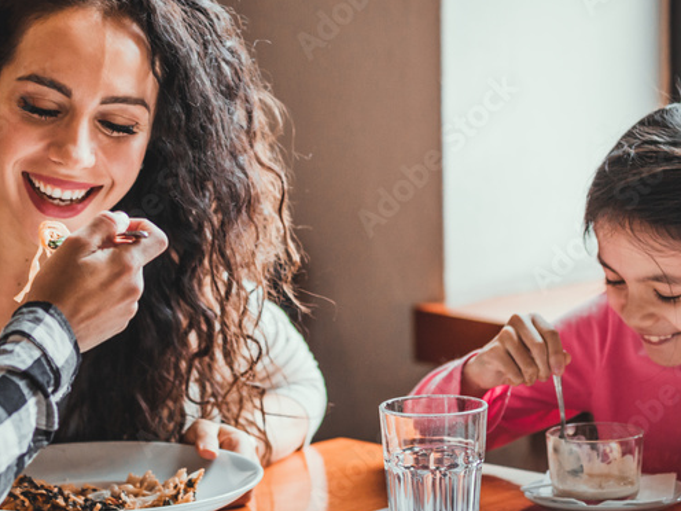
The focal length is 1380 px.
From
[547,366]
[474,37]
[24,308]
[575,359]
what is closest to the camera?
[24,308]

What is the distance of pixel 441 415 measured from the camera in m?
1.22

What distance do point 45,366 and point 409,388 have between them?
1.54 m

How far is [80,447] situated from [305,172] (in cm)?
127

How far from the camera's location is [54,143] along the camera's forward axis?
1589 millimetres

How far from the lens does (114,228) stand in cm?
121

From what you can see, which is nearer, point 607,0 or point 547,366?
point 547,366

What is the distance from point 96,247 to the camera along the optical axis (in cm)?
117

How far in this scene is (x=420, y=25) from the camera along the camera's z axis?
2377 mm

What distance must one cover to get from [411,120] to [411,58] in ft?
0.36

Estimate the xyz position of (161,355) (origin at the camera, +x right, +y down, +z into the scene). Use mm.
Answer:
(-217, 121, 1678)

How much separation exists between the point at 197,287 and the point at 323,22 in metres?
0.96

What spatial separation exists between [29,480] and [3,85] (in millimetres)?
522

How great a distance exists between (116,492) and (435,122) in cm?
120

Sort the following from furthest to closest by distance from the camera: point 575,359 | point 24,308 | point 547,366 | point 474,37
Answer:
point 474,37, point 575,359, point 547,366, point 24,308

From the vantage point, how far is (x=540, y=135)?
2.51 meters

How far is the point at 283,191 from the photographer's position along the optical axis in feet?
6.17

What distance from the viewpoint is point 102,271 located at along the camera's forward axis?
1.13 meters

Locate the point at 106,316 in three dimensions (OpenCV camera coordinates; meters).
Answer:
(-0.19, 0.05, 1.13)

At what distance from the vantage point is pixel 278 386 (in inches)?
68.5

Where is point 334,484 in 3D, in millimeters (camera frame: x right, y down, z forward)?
(-7, 239, 1464)

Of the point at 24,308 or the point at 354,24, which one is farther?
the point at 354,24

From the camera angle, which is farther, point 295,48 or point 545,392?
point 295,48
